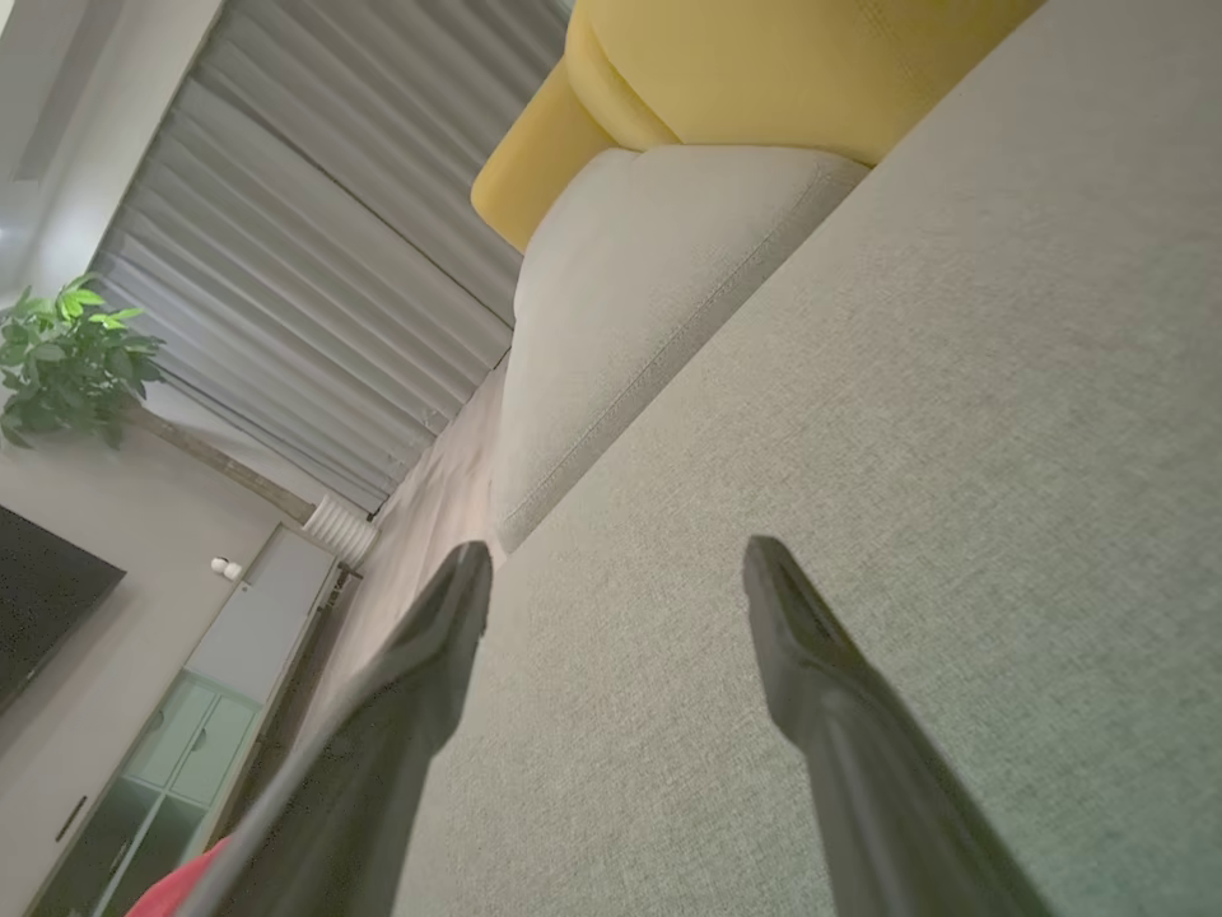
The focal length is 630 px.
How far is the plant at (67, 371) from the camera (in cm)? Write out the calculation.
Real size ≈ 76.0 cm
Opposite edges: (17, 445), (111, 307)
Size in the image = √((111 - 17)² + (445 - 307)²) = 167 px
Distance = focal length · real size / size in the image = 630 · 76.0 / 167 = 286.7 cm
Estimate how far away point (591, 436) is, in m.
0.681
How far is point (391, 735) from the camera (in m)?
0.076
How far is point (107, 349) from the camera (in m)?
2.860
